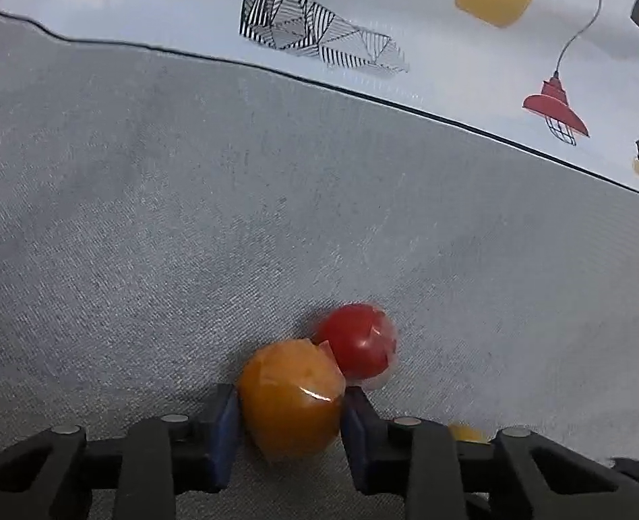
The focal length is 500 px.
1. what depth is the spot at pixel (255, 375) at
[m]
About 0.149 m.
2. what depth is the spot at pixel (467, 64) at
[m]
About 0.366 m.
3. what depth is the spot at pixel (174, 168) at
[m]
About 0.220 m.
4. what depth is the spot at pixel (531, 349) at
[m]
About 0.239 m.
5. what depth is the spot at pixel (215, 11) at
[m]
About 0.304 m.
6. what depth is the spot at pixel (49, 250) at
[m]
About 0.174 m.
